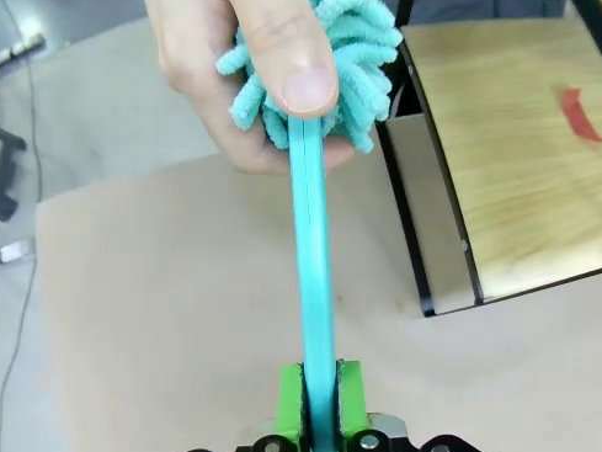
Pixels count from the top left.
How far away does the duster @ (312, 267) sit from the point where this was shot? Roughly 130 millimetres.
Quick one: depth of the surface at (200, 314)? Close to 419 millimetres.
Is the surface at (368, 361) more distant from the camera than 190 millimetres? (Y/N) Y
